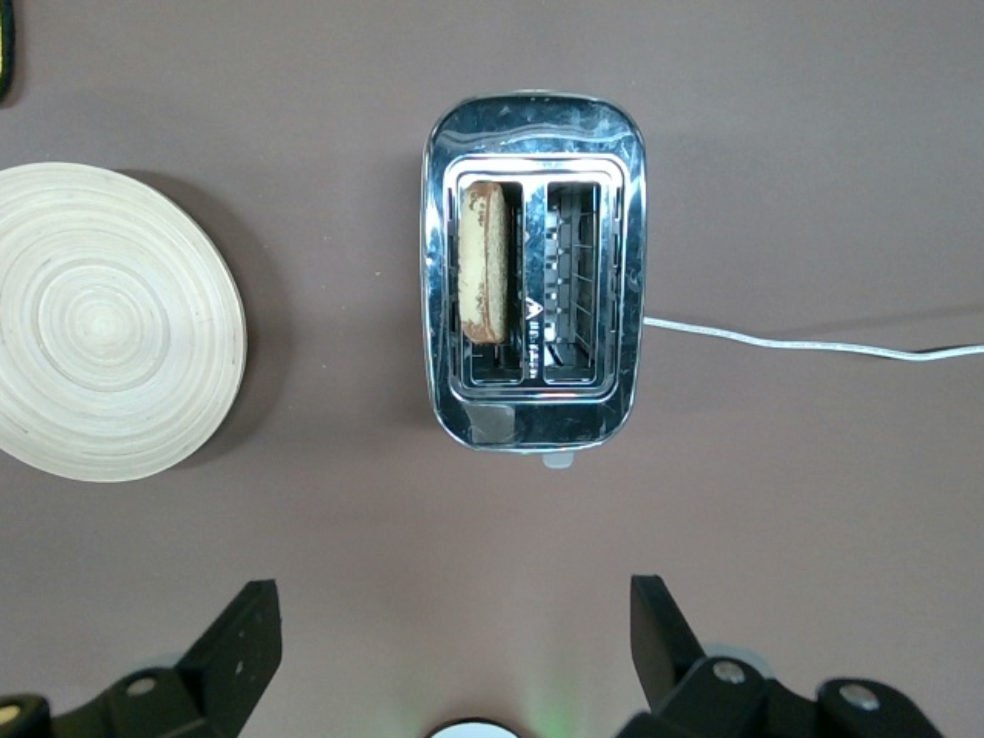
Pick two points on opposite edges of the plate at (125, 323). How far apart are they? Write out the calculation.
Physical size ≈ 29.2 cm
Edge pixels: (123, 176), (123, 480)
Size in the image = 480 - 176 = 304 px
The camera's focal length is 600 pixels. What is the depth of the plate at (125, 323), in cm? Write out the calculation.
Distance = focal length · physical size / size in the image = 600 · 29.2 / 304 = 57.6 cm
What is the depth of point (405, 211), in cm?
57.1
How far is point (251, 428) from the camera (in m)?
0.616
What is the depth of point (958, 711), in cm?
70.4
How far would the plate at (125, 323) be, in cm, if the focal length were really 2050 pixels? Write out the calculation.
Distance = focal length · physical size / size in the image = 2050 · 29.2 / 304 = 196.9 cm
